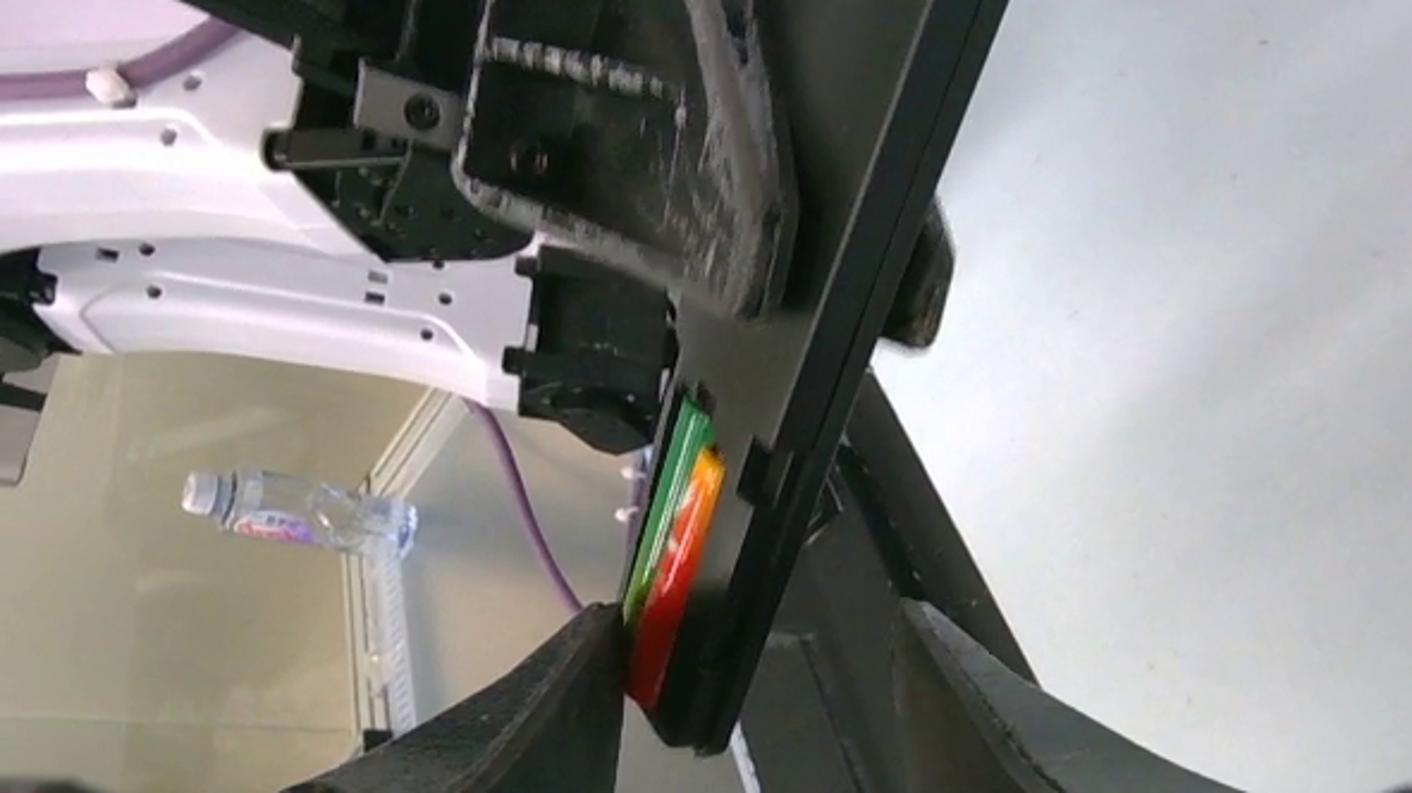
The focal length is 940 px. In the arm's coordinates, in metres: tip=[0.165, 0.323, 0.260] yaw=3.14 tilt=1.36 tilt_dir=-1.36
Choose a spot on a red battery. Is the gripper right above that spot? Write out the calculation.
Red battery: at (672, 579)
Going straight down, the gripper lands at: (762, 613)
Gap right in the image ~ 0.003 m
Gap up in the image ~ 0.001 m
Image right, in the arm's axes = (cos(yaw), sin(yaw)) = (cos(3.14), sin(3.14)) = (-1.000, 0.002)
Image up, in the arm's axes = (-sin(yaw), cos(yaw)) = (-0.002, -1.000)
Move = gap right * image right + gap up * image up = 0.003 * (-1.000, 0.002) + 0.001 * (-0.002, -1.000) = (-0.003, -0.001) m
Goal = tip + move = (0.165, 0.323) + (-0.003, -0.001) = (0.162, 0.322) m
Distance to move = sqrt((-0.003)**2 + (-0.001)**2) = 0.003 m
Lined up (within 0.02 m)? 0.003 < 0.02, so yes
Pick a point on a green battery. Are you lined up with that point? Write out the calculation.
Green battery: at (674, 483)
Going straight down, the gripper lands at: (762, 613)
Gap right in the image ~ 0.005 m, ignoring height (the point only appears left of the landing spot because of the viewpoint)
Gap up in the image ~ 0.014 m
Image right, in the arm's axes = (cos(yaw), sin(yaw)) = (cos(3.14), sin(3.14)) = (-1.000, 0.002)
Image up, in the arm's axes = (-sin(yaw), cos(yaw)) = (-0.002, -1.000)
Move = gap right * image right + gap up * image up = 0.005 * (-1.000, 0.002) + 0.014 * (-0.002, -1.000) = (-0.005, -0.014) m
Goal = tip + move = (0.165, 0.323) + (-0.005, -0.014) = (0.160, 0.309) m
Distance to move = sqrt((-0.005)**2 + (-0.014)**2) = 0.015 m
Lined up (within 0.02 m)? 0.015 < 0.02, so yes
